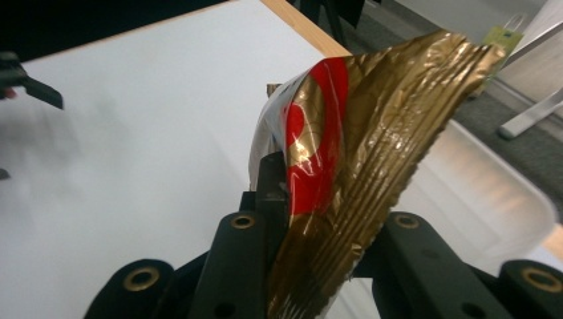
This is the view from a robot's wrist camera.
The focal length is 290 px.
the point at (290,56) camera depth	47.9 centimeters
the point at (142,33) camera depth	49.8 centimeters
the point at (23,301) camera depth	27.3 centimeters
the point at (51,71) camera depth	44.0 centimeters
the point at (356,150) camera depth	6.7 centimeters
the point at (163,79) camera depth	44.1 centimeters
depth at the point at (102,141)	37.4 centimeters
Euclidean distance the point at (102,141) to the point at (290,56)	30.7 centimeters
